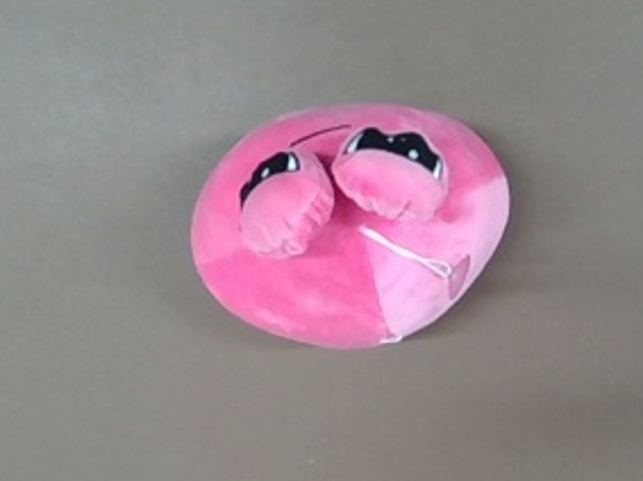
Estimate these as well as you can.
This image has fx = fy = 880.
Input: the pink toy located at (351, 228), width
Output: Roughly 18.7 centimeters.
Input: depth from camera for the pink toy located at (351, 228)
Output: Roughly 46.7 centimeters.
